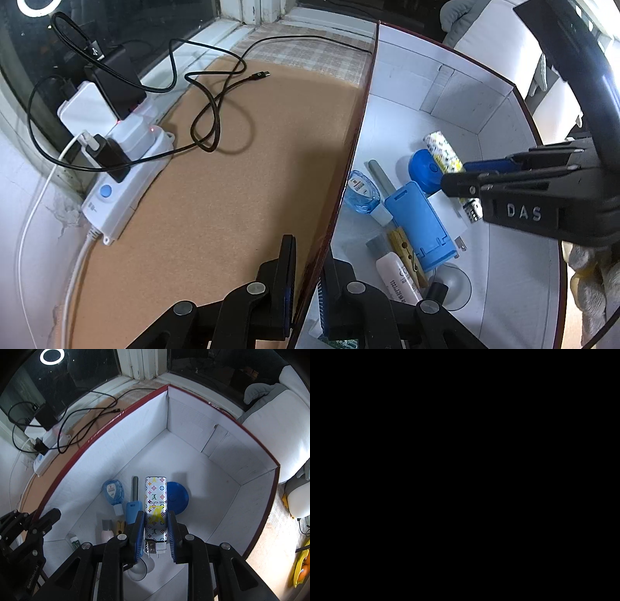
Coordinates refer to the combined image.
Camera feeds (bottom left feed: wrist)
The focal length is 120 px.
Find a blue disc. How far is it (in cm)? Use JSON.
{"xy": [177, 497], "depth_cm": 17.0}
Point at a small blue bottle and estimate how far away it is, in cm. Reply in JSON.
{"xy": [113, 492], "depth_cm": 17.0}
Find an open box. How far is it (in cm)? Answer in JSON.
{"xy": [124, 413], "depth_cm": 11.1}
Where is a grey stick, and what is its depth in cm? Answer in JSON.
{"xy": [135, 488], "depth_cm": 18.7}
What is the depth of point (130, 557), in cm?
6.5
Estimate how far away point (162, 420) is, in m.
0.19
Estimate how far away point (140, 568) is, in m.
0.15
